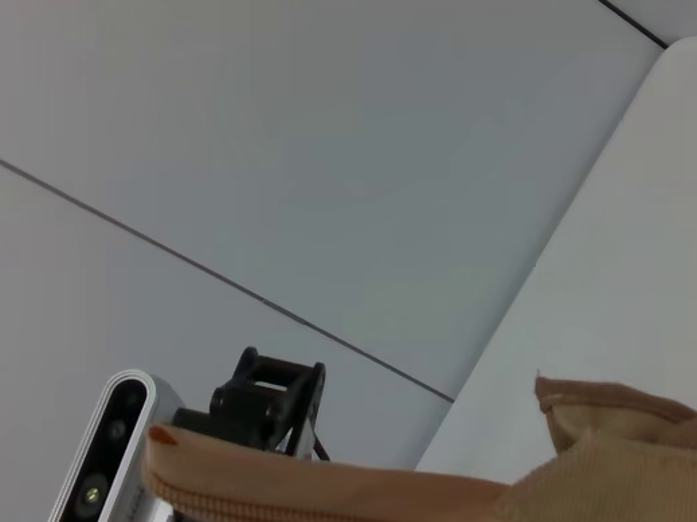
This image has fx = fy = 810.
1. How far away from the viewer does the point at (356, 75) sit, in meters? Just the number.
0.732
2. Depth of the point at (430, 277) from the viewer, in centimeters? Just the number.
78.0
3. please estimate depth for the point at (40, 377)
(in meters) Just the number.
0.722
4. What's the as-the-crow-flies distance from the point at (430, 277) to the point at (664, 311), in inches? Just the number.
10.0
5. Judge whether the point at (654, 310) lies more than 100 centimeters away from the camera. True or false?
False
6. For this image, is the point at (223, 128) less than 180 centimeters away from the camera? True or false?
True
